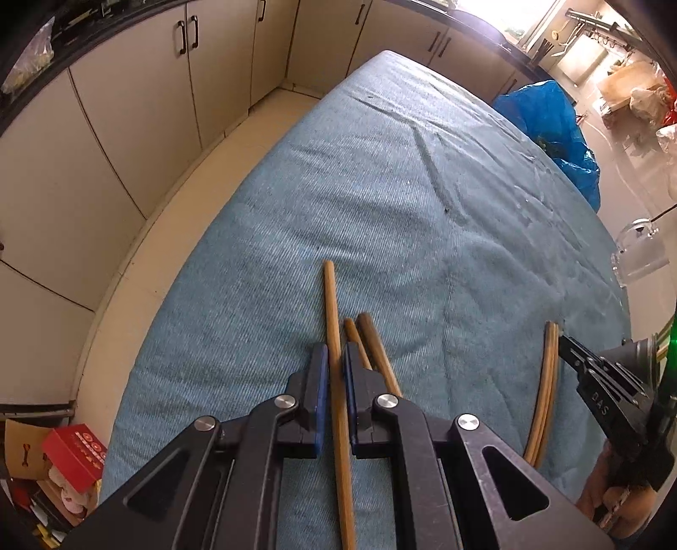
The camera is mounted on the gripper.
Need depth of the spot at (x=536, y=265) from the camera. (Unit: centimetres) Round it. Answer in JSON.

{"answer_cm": 20}

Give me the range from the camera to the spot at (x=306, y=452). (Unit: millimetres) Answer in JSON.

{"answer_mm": 64}

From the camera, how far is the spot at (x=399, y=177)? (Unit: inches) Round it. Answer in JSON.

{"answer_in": 7}

